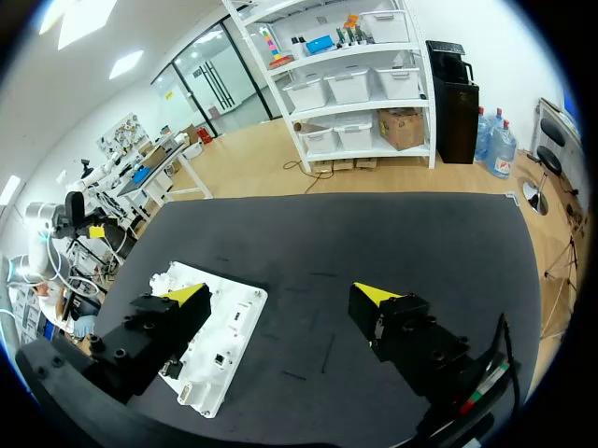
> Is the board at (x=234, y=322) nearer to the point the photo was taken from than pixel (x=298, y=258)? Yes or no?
Yes
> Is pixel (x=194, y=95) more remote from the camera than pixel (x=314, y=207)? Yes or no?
Yes
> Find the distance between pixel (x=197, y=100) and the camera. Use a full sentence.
The depth of pixel (x=197, y=100) is 305.3 cm.
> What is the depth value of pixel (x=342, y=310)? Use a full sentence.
Pixel (x=342, y=310) lies at roughly 24.3 cm from the camera.
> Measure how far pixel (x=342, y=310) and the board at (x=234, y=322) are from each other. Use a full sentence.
From pixel (x=342, y=310) to the board at (x=234, y=322) it is 15.6 cm.
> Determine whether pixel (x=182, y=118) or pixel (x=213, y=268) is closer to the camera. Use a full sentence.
Of pixel (x=182, y=118) and pixel (x=213, y=268), the lower depth value goes to pixel (x=213, y=268).
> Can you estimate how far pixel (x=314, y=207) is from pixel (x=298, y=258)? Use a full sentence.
Measured point to point, pixel (x=298, y=258) and pixel (x=314, y=207) are 11.6 cm apart.
